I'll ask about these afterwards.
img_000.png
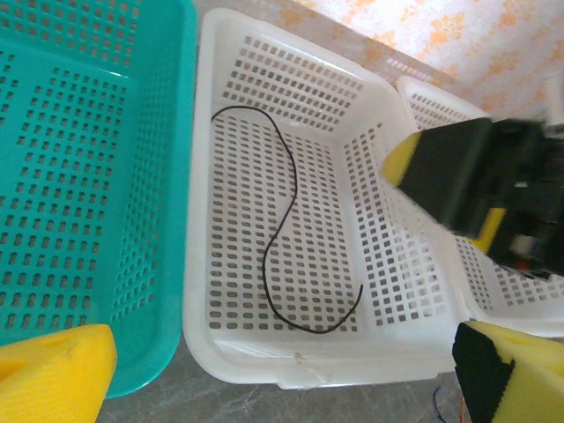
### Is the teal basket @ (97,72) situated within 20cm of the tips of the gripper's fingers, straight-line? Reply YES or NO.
NO

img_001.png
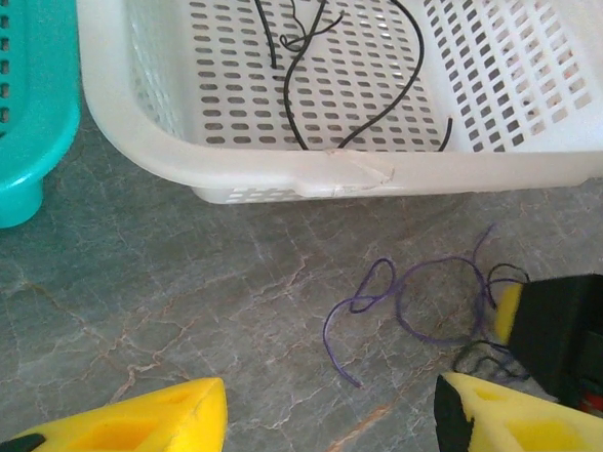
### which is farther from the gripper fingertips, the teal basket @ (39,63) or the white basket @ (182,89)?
white basket

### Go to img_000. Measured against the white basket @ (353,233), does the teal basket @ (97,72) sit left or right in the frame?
left

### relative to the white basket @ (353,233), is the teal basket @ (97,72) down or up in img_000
up

